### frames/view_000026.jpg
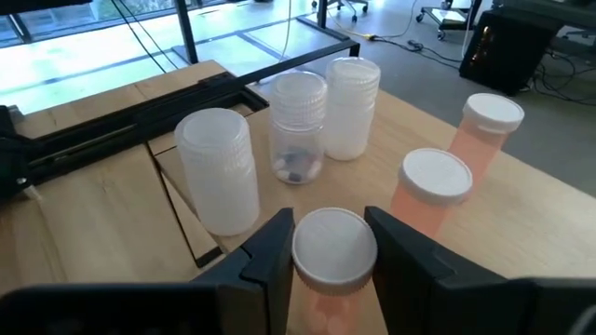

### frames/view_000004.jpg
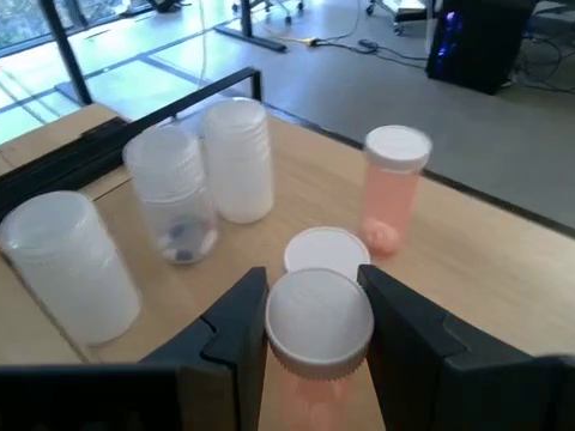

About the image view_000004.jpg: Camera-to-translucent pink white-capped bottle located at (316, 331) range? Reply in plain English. Somewhere near 0.09 m.
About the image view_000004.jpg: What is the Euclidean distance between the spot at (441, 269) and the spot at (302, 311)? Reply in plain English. approx 0.13 m
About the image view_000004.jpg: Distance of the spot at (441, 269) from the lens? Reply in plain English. Somewhere near 0.20 m.
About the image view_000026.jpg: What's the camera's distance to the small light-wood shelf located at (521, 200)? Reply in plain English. It's roughly 0.19 m from the lens.
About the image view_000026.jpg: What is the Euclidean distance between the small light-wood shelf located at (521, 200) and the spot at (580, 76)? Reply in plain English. ~3.07 m
